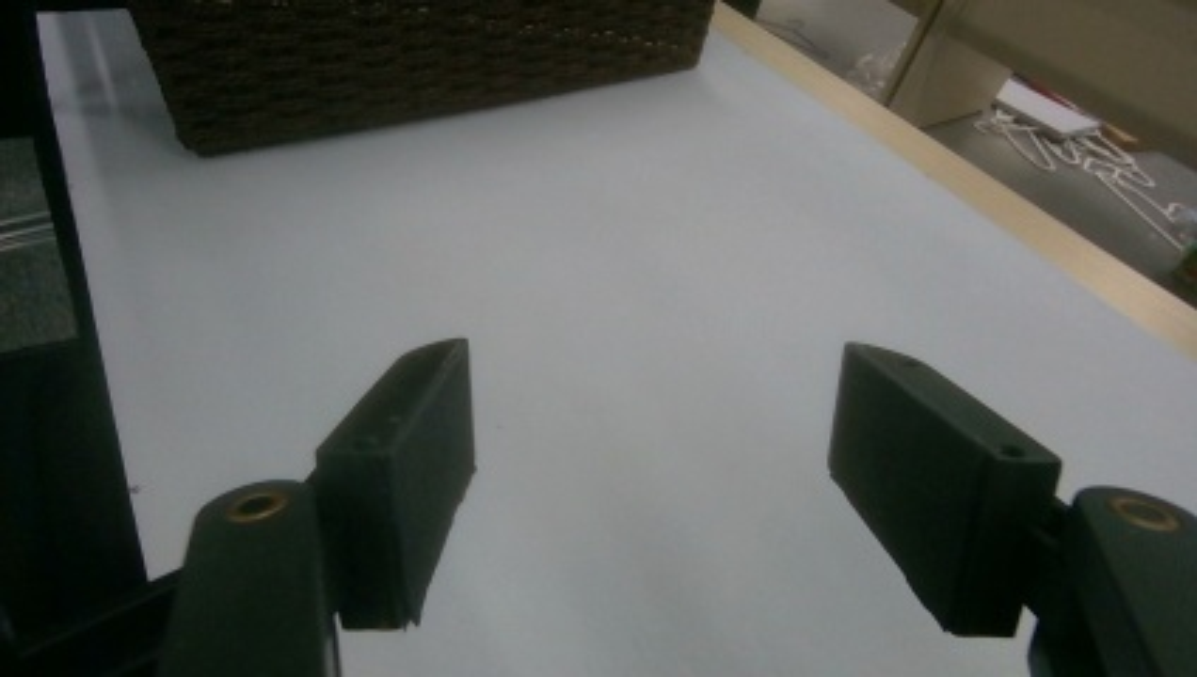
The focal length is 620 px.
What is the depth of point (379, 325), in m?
0.288
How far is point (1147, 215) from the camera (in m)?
1.704
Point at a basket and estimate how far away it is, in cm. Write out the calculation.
Pixel: (424, 55)
Opposite edges: (159, 78), (630, 78)
Apparent size = 630 - 159 = 471 px
Actual size ≈ 30.0 cm
Distance = focal length * actual size / apparent size = 620 * 30.0 / 471 = 39.5 cm
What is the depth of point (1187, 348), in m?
0.381
